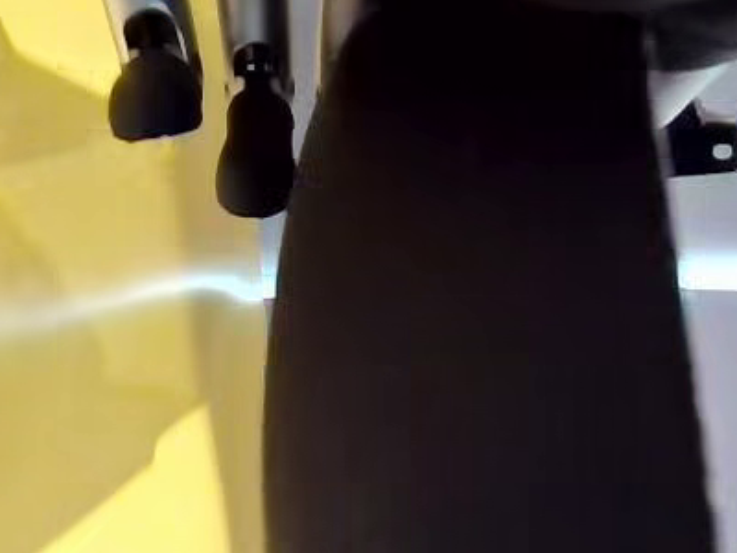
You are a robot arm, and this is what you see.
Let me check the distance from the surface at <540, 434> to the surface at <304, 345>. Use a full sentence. The direct distance between the surface at <540, 434> and the surface at <304, 345> works out to 30 mm.
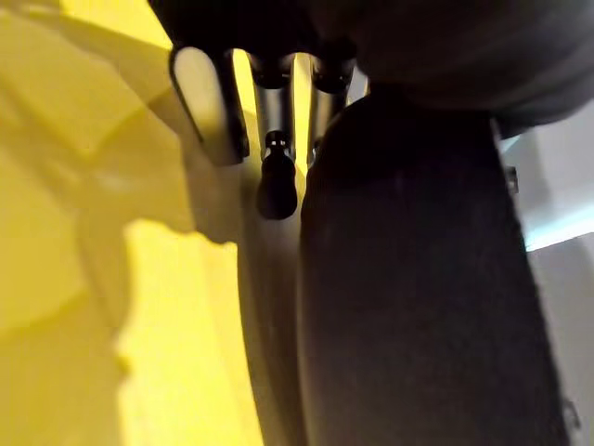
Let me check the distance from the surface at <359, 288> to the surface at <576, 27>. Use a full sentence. The direct distance between the surface at <359, 288> and the surface at <576, 27> works out to 50 mm.
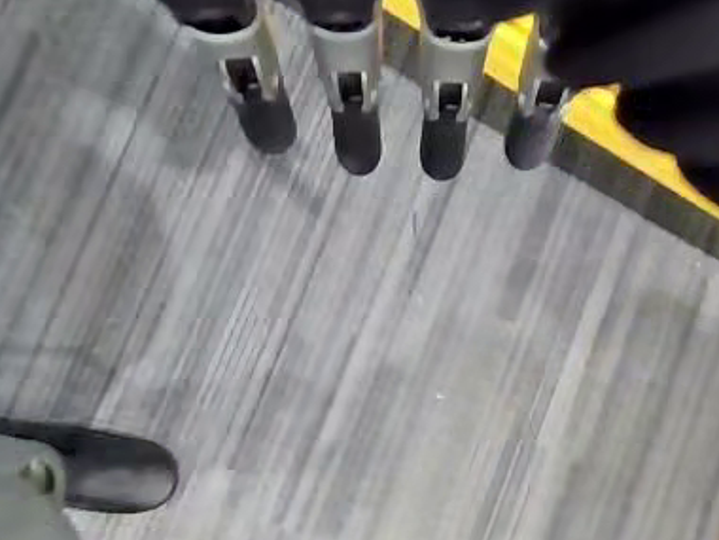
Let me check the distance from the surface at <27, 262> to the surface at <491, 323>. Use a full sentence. The direct distance between the surface at <27, 262> and the surface at <491, 323> works out to 454 mm.
